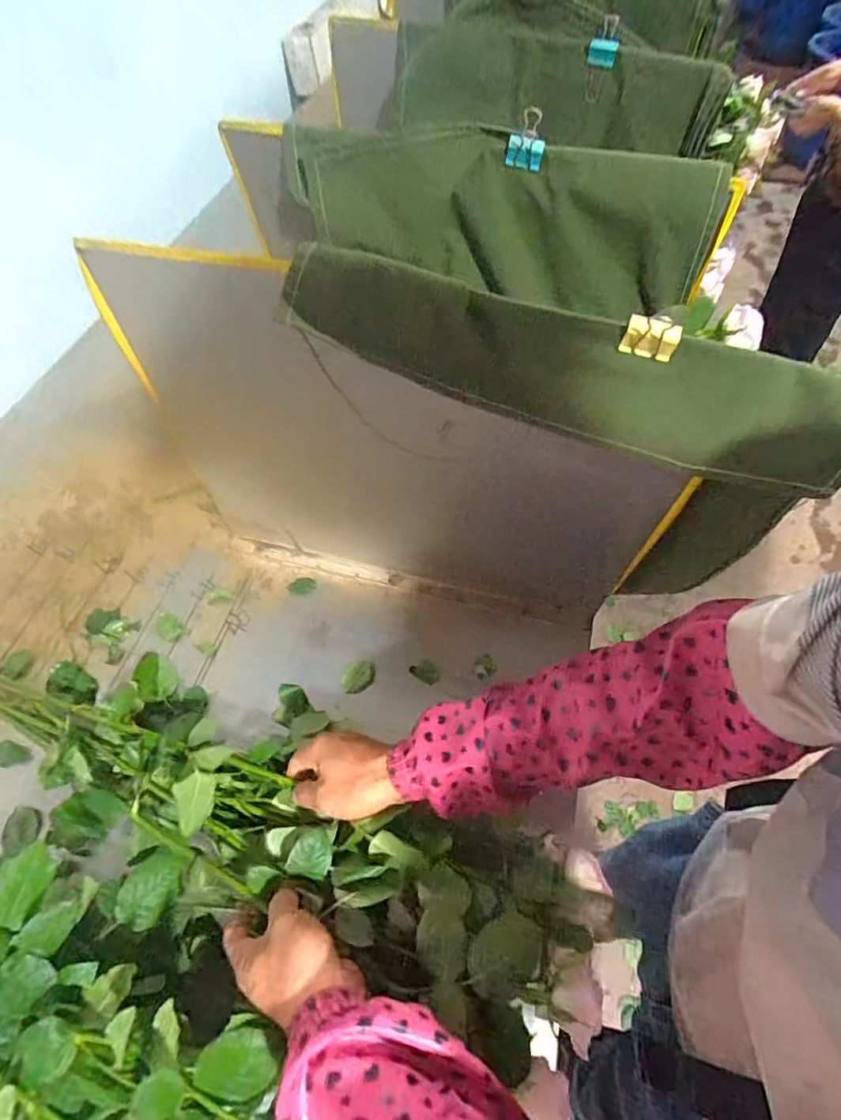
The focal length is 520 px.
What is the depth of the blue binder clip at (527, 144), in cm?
48.1
